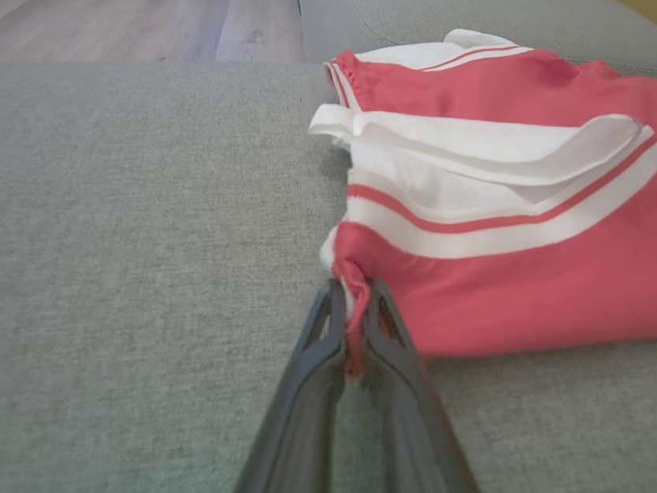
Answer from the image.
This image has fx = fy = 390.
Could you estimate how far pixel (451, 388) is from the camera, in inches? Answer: 4.1 inches
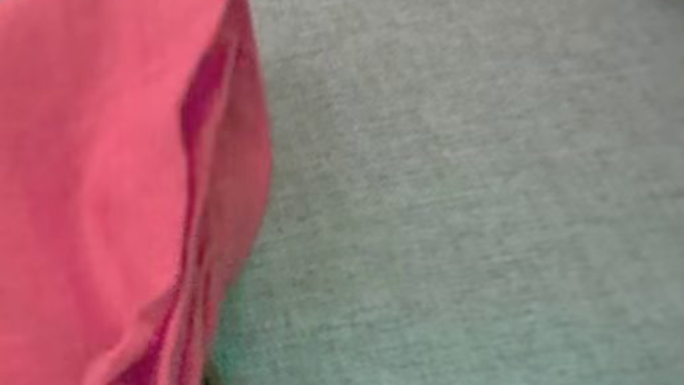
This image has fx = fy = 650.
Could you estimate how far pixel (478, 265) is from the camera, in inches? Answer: 4.3 inches
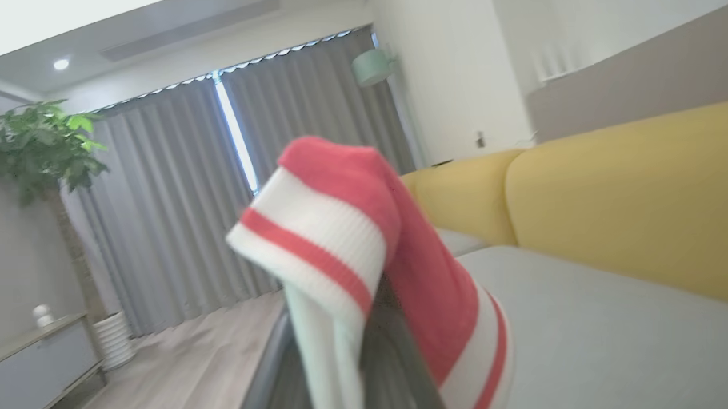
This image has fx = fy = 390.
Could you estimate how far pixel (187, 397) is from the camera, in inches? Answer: 71.4 inches
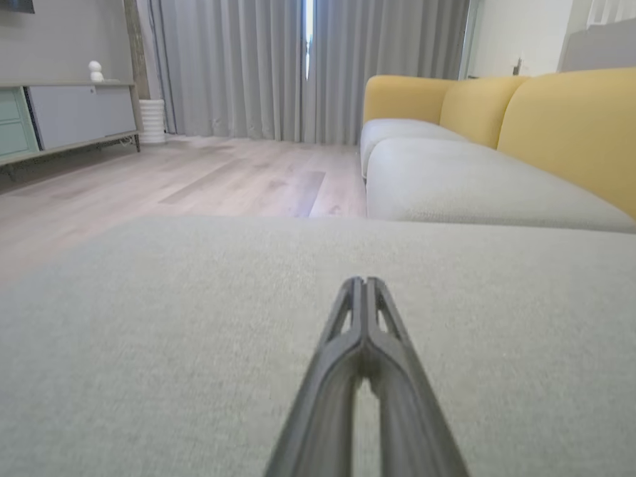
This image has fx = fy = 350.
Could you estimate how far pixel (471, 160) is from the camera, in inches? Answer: 40.9 inches
